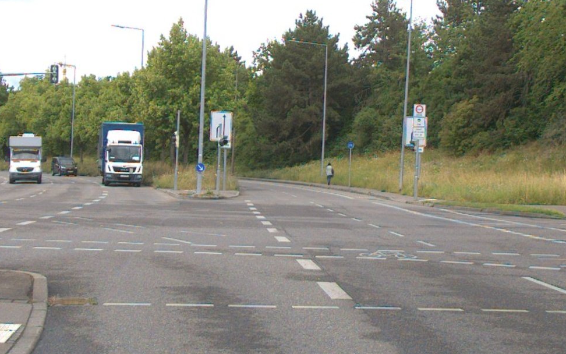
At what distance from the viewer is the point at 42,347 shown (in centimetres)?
768

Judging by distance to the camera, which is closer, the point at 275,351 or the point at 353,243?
the point at 275,351

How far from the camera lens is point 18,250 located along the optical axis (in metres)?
15.6

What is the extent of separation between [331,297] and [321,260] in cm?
420

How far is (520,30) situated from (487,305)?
5991 centimetres

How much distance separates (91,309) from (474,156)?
62897 mm

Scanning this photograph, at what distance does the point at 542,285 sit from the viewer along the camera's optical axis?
1237 centimetres

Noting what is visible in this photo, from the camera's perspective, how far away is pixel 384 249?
17.6 m

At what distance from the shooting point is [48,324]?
872 centimetres

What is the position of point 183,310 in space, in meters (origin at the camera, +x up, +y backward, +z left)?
(-1.31, -9.71, 1.03)

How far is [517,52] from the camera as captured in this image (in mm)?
74625

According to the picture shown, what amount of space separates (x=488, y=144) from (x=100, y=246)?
56.6 metres

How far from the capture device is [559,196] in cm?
3932

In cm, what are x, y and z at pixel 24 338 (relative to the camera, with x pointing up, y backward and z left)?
(-129, -785, 218)

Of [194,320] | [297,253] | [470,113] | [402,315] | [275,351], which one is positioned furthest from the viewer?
[470,113]

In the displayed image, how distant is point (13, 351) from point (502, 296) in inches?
242

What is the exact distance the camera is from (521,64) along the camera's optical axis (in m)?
62.2

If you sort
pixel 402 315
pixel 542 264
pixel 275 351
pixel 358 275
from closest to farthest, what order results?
pixel 275 351 → pixel 402 315 → pixel 358 275 → pixel 542 264

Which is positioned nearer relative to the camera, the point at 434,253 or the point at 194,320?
the point at 194,320

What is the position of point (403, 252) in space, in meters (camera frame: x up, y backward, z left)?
(-1.29, -16.96, -2.16)

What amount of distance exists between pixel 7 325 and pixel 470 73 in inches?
2776

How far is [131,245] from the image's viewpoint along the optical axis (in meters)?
17.1

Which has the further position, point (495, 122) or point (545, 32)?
point (495, 122)
